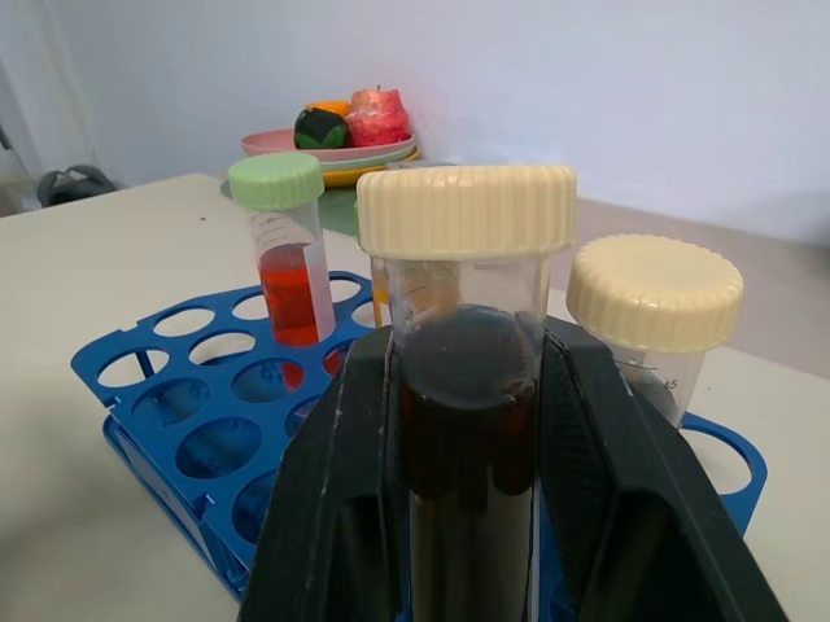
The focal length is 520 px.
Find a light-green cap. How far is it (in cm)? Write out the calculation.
Pixel: (272, 182)
Edges: (229, 187), (322, 176)
Size in pixels = sqrt((322 - 229)^2 + (187 - 176)^2) = 94 px
True size: about 3.2 cm
Distance from the camera = focal length * true size / size in pixels = 520 * 3.2 / 94 = 17.7 cm
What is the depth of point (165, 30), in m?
0.86
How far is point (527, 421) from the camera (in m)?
0.08
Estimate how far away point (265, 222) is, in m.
0.18
